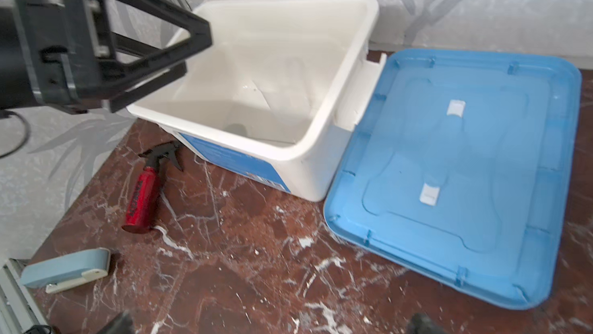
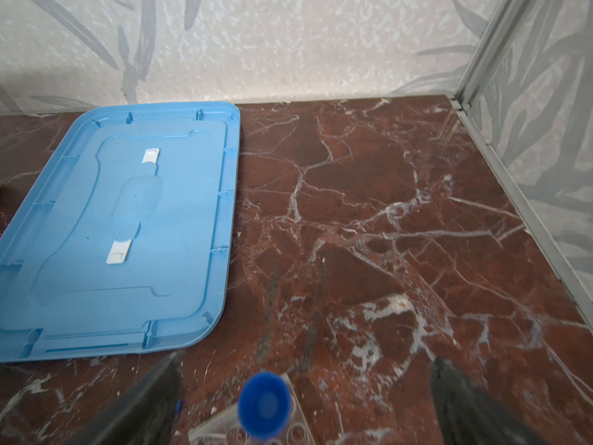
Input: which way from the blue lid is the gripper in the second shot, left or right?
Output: right
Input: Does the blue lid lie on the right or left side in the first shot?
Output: right
